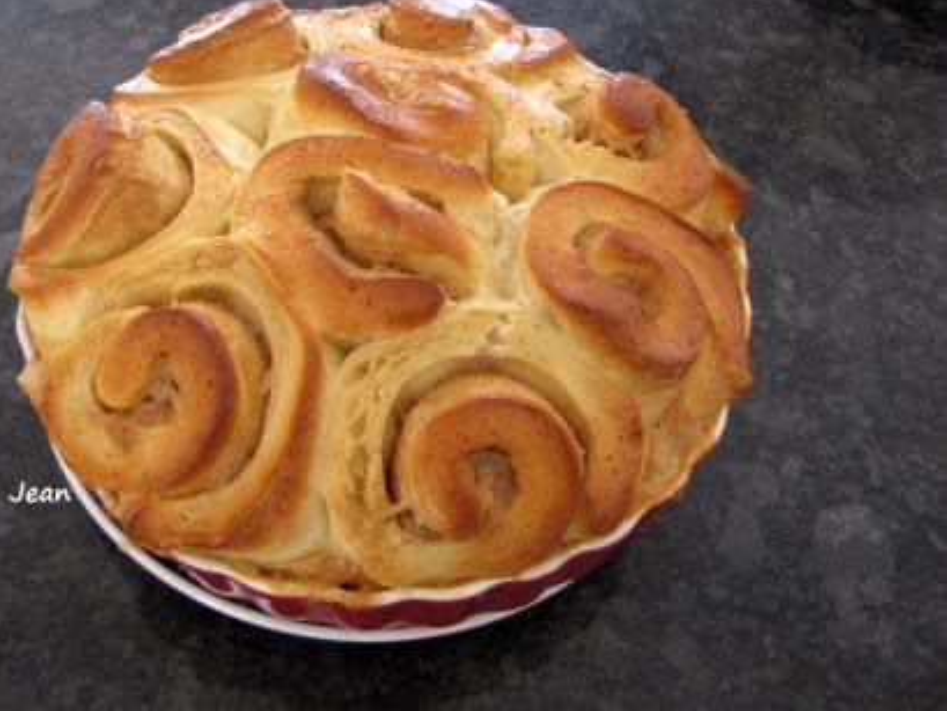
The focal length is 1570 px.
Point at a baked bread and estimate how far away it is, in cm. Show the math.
Position in the image: (378, 295)
Edge pixels: (24, 295), (739, 295)
Size in pixels = 739 − 24 = 715 px
Actual size ≈ 26.6 cm
Depth = focal length × actual size ÷ size in pixels = 1570 × 26.6 ÷ 715 = 58.4 cm
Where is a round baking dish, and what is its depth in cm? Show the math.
Position in the image: (371, 614)
Edge pixels: (86, 510), (628, 538)
Size in pixels = √((628 − 86)² + (538 − 510)²) = 543 px
Actual size ≈ 20.0 cm
Depth = focal length × actual size ÷ size in pixels = 1570 × 20.0 ÷ 543 = 57.8 cm
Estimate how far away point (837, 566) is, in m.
0.666
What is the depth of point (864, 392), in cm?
72.8
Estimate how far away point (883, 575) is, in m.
0.663
